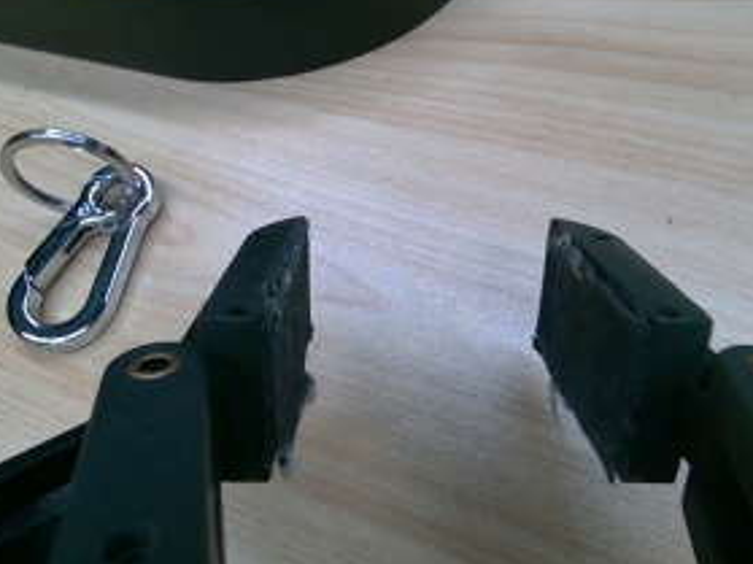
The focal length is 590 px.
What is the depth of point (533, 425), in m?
0.114
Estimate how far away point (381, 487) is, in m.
0.111
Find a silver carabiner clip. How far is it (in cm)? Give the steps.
Pixel: (117, 209)
Endpoints: (78, 133), (89, 341)
Size in pixels = sqrt((89 - 78)^2 + (341 - 133)^2) = 208 px
Real size: about 4.8 cm
Depth = focal length * real size / size in pixels = 590 * 4.8 / 208 = 13.6 cm
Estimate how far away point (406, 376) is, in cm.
12.2
